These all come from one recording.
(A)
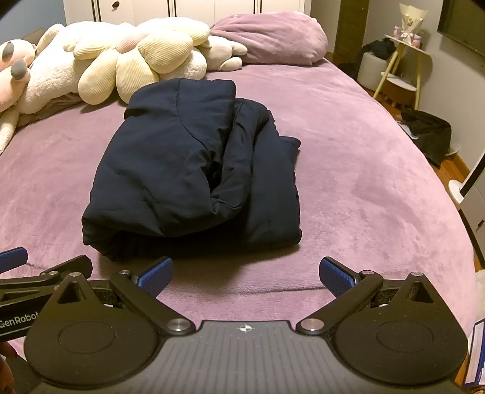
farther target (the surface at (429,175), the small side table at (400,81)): The small side table at (400,81).
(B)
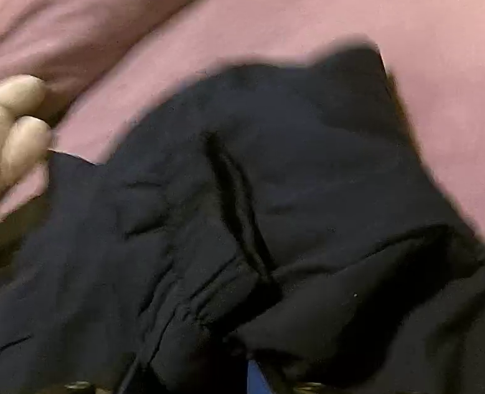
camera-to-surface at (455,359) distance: 11 centimetres.
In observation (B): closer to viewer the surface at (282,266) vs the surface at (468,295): The surface at (468,295).
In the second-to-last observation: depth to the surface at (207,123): 28 centimetres.
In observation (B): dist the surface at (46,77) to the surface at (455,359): 64 centimetres.
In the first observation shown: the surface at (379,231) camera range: 29 centimetres.
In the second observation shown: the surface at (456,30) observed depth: 26 centimetres.
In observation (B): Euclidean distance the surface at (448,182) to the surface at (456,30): 13 centimetres.
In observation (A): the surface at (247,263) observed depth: 27 centimetres.
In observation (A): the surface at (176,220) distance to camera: 21 centimetres.
